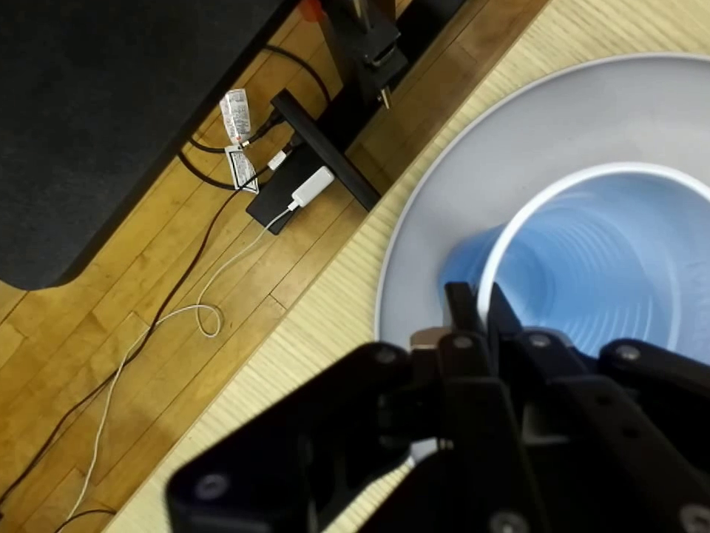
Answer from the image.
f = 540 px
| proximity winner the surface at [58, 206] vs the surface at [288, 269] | the surface at [58, 206] |
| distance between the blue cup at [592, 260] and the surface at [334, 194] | 77 centimetres |
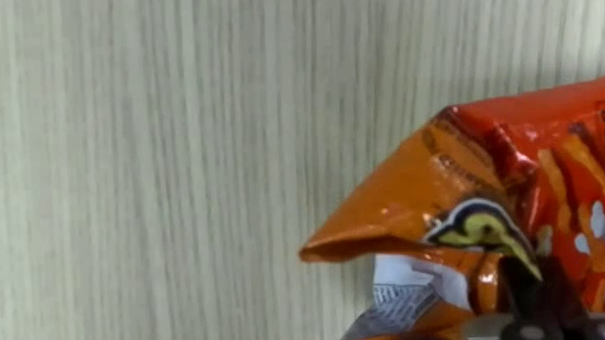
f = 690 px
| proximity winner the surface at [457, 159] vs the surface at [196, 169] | the surface at [457, 159] |
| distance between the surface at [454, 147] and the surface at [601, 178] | 4 centimetres |
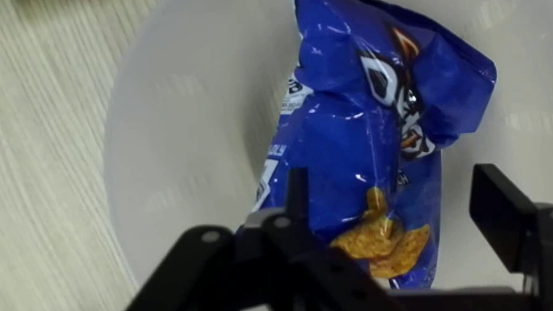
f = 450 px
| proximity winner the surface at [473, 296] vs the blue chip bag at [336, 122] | the surface at [473, 296] |
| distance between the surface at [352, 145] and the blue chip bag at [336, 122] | 1 centimetre |
